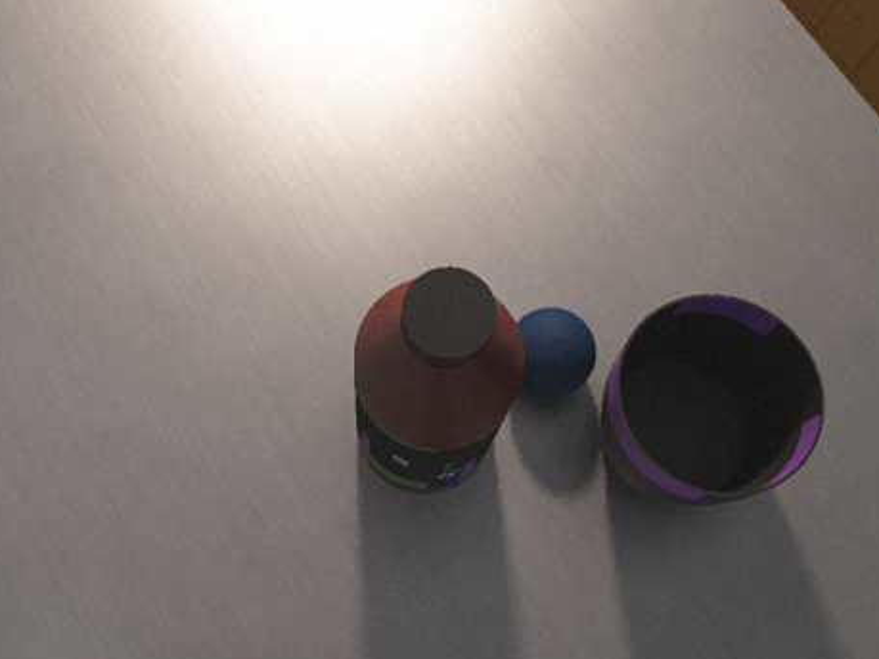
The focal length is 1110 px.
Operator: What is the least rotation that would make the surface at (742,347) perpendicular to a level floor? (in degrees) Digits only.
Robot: 7
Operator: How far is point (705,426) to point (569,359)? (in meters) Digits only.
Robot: 0.07
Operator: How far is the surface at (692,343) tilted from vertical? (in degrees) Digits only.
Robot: 10
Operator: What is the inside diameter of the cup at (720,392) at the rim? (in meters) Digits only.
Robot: 0.08
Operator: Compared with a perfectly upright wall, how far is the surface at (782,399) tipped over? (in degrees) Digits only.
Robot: 6
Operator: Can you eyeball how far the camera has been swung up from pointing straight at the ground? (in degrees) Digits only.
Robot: 18
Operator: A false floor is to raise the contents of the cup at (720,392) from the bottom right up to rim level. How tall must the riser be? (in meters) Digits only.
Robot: 0.07
